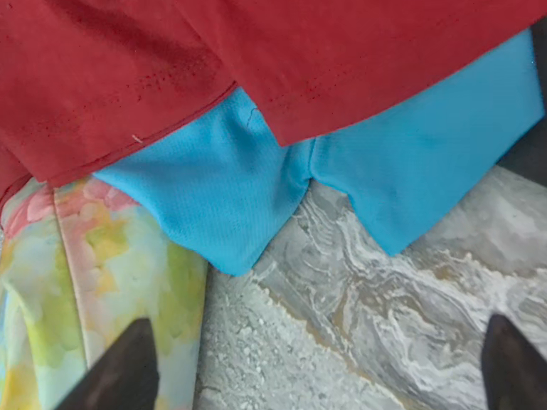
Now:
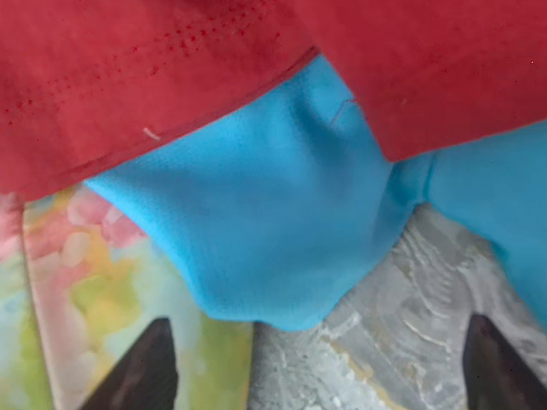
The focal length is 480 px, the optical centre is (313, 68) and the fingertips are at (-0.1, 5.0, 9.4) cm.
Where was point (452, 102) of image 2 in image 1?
[315, 108]
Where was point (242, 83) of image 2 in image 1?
[193, 104]
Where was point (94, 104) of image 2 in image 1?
[101, 122]
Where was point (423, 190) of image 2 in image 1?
[308, 168]
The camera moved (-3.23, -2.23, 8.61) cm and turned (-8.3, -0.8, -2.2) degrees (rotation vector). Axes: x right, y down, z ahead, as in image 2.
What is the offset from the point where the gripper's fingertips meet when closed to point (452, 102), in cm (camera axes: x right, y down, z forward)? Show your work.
Same point in image 1: (315, 108)
Lens distortion: small
Without the rotation = (315, 108) rotated by (8.3, 0.8, 2.2) degrees = (322, 39)
Disparity in x = 322 − 452 = -130 px
Pixels from centre = 322 − 313 = 9 px
Depth = (focal length × move right − pixels from centre × move ahead) / disparity = (480 × (-3.23) − 9 × 8.61) / (-130) = (-1550.4 − 77.49) / (-130) = -1627.89 / (-130) = 12.5 cm
Right of the camera = (x − centre x) × depth / focal length = (452 − 313) × 12.5 / 480 = 3.6 cm
Down from the camera = (y − centre y) × depth / focal length = (102 − 68) × 12.5 / 480 = 0.9 cm
Offset = (right, down, depth) − fingertips = (3.6, 0.9, 12.5) − (-0.1, 5.0, 9.4) = (3.7, -4.1, 3.1) cm
Between the fingers? no
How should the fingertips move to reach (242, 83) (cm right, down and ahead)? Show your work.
Same point in image 1: (193, 104)
Lens distortion: small
Without the rotation = (193, 104) rotated by (8.3, 0.8, 2.2) degrees = (200, 30)
Disparity in y = 30 − 83 = -53 px
Pixels from centre = 30 − 68 = -38 px
Depth = (focal length × move down − pixels from centre × move ahead) / disparity = (480 × (-2.23) − (-38) × 8.61) / (-53) = (-1070.4 − (-327.18)) / (-53) = -743.22 / (-53) = 14.0 cm
Right of the camera = (x − centre x) × depth / focal length = (242 − 313) × 14.0 / 480 = -2.1 cm
Down from the camera = (y − centre y) × depth / focal length = (83 − 68) × 14.0 / 480 = 0.4 cm
Offset = (right, down, depth) − fingertips = (-2.1, 0.4, 14.0) − (-0.1, 5.0, 9.4) = (-2.0, -4.6, 4.6) cm
Between the fingers? no
